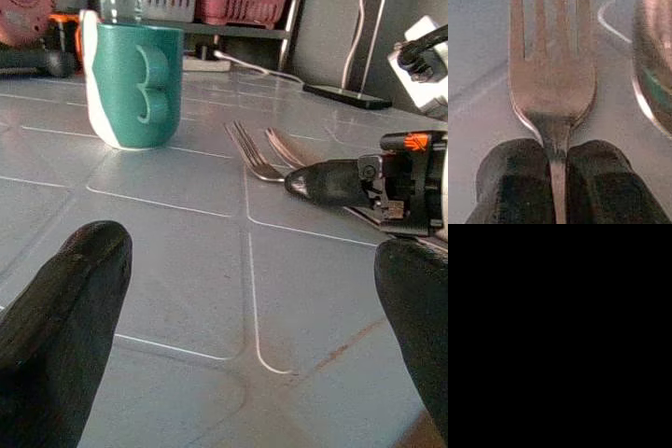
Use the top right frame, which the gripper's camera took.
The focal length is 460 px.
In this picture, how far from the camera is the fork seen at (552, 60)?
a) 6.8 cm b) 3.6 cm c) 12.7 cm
c
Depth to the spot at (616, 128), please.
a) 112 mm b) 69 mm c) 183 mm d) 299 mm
a
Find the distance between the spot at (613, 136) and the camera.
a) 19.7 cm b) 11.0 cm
b
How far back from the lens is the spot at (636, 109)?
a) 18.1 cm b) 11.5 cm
b
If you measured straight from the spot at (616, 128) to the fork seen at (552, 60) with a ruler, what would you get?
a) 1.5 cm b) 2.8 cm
b
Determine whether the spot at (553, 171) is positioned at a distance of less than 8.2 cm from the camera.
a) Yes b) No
b
